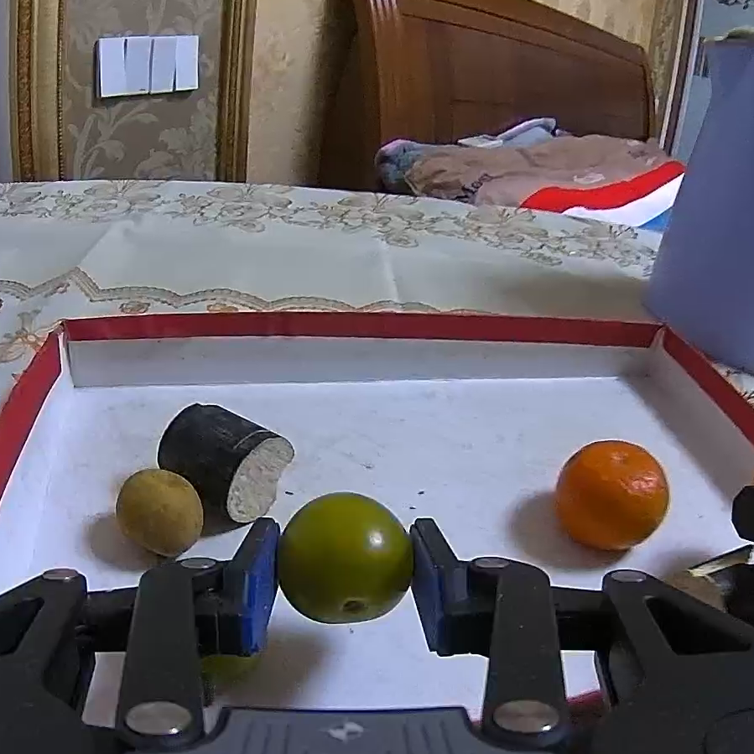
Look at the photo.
**Question:** Which side of the image would the green round fruit located at (342, 564) move toward on its way to the yellow-green fruit located at (161, 512), the left or the right?
(1) right
(2) left
**Answer:** 2

**Question:** Hey, can you tell me if the yellow-green fruit located at (161, 512) is narrower than 0.6 inches?
(1) Yes
(2) No
**Answer:** 2

